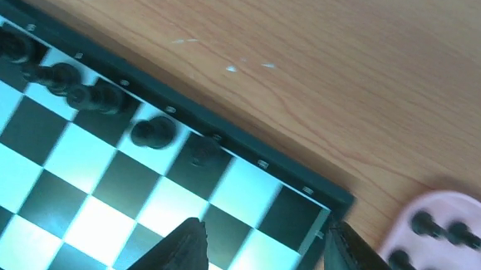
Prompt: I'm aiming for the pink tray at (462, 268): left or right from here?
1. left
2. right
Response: 2

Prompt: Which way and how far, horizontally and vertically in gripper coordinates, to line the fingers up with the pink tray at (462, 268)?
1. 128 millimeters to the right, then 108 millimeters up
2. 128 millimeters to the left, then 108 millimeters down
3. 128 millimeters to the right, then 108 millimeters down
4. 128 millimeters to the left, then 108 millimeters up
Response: 3

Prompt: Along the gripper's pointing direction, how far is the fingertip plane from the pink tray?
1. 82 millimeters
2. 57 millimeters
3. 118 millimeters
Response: 1

